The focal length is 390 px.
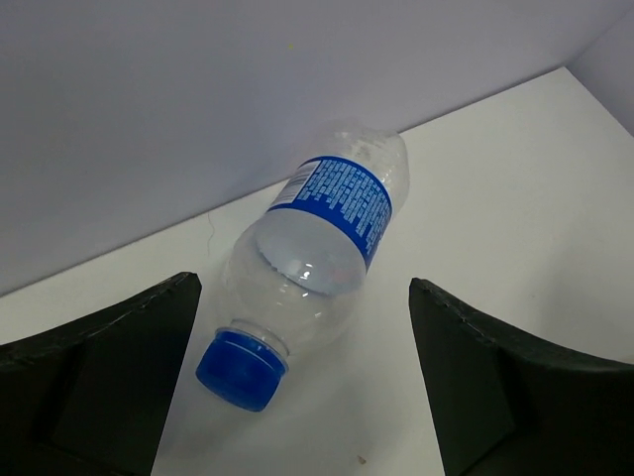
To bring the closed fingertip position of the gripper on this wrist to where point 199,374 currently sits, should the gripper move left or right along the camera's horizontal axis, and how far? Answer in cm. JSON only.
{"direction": "left", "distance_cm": 3.6}

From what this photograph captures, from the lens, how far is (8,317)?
0.487 feet

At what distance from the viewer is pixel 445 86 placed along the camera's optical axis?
0.949ft

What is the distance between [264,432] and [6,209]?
128 mm

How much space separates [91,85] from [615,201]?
19.72 inches

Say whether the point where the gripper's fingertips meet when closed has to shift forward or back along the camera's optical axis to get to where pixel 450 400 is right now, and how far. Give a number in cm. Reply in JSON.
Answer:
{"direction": "back", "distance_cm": 4.7}

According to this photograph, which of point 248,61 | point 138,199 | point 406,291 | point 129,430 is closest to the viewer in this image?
point 129,430

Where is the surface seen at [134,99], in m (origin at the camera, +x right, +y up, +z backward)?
(-0.052, 0.040, -0.110)

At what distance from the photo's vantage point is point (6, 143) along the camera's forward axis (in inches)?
3.76

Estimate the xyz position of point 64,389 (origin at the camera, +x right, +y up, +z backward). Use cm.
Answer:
(-4.8, -2.8, -7.3)

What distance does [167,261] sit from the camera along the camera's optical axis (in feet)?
0.607

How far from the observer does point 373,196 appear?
18.1cm

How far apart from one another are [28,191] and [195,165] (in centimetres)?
6.1

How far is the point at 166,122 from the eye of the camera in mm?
127

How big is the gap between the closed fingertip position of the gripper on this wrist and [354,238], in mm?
32

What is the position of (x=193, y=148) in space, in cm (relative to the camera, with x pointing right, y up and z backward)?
(-4.8, 3.6, -15.0)

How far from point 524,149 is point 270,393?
36.7 cm

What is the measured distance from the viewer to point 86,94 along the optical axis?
0.098m

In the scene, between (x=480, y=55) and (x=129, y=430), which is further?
(x=480, y=55)

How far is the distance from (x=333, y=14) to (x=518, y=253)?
0.245 m

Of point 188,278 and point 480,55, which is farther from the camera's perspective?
point 480,55

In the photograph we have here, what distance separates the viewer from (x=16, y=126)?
0.306ft

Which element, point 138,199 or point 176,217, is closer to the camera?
point 138,199

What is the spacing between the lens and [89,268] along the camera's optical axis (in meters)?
0.169

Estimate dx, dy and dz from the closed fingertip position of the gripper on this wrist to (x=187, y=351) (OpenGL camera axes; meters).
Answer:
(-0.051, -0.032, -0.021)

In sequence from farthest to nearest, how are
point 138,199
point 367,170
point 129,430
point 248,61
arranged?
point 367,170 > point 138,199 > point 248,61 > point 129,430

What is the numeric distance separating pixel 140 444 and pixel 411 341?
15.6cm
